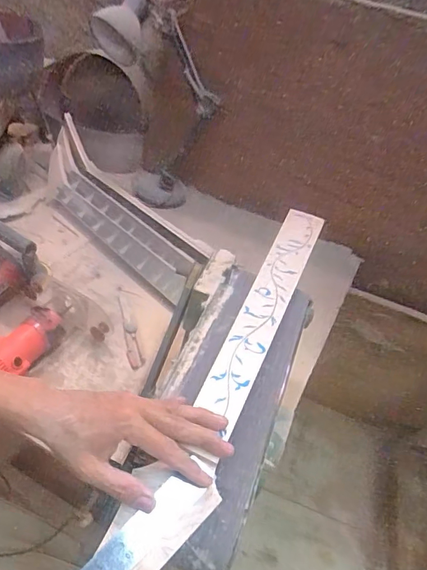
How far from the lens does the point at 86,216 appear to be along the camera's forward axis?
105.9 cm

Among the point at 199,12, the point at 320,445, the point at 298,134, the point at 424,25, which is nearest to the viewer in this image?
the point at 424,25

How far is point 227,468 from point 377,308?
88.0 centimetres

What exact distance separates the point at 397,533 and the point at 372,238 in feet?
2.869

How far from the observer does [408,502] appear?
1419 mm

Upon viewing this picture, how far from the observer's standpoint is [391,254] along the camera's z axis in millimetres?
1289

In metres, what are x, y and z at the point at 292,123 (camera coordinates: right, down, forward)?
(0.155, -0.350, 1.165)

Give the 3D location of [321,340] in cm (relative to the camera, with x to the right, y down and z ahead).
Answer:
(21.8, 14.1, 102.3)

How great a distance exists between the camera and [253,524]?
1.310 meters

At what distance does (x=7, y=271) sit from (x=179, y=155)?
0.664m

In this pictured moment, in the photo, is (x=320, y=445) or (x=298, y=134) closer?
(x=298, y=134)

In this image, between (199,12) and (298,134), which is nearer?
(199,12)

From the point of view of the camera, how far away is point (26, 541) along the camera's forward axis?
3.399 ft

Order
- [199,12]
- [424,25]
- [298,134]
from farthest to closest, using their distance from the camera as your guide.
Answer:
[298,134], [199,12], [424,25]

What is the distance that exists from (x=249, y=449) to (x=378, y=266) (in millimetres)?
985

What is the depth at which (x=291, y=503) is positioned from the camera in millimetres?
1381

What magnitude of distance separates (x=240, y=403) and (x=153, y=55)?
38.90 inches

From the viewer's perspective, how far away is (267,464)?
1.743ft

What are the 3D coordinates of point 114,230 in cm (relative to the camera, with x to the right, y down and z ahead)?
(-24.8, -11.4, 102.6)

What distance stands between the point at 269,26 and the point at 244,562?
4.370ft

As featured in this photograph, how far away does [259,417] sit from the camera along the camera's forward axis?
465mm

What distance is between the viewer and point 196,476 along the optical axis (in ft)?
1.167
